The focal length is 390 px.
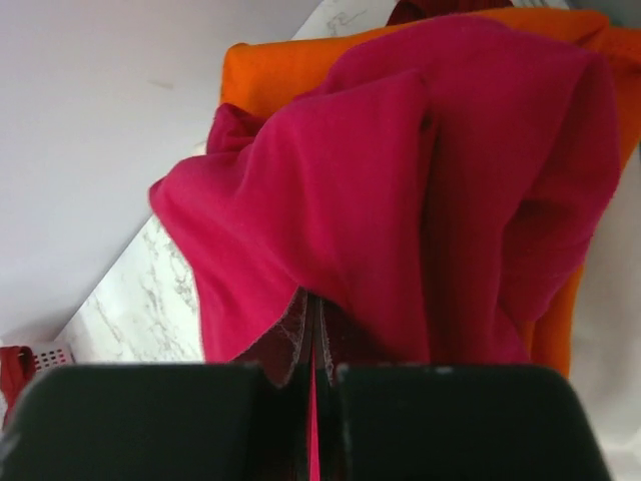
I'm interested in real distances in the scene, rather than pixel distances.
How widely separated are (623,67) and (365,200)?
102 mm

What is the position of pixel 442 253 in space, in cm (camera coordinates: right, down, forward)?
(3.9, 0.4, 12.4)

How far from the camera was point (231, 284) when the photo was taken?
16.6 cm

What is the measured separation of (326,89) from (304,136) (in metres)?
0.033

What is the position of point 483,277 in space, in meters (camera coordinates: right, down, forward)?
(0.050, 0.011, 0.119)

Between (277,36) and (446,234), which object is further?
(277,36)

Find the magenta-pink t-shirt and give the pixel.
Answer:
(401, 181)

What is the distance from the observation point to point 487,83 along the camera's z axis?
0.115 meters

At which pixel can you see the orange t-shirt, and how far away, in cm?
(270, 70), 21.5 cm

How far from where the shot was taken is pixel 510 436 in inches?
1.20

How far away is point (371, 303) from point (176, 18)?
24.6cm

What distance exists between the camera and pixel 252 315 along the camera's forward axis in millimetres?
162

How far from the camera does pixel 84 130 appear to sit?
31.2 centimetres

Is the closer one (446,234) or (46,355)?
(446,234)

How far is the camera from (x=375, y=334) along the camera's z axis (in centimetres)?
10.8

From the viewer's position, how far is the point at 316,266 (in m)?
0.123

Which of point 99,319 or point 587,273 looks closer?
point 587,273

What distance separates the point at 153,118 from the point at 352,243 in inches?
11.44

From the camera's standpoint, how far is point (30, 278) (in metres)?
0.510
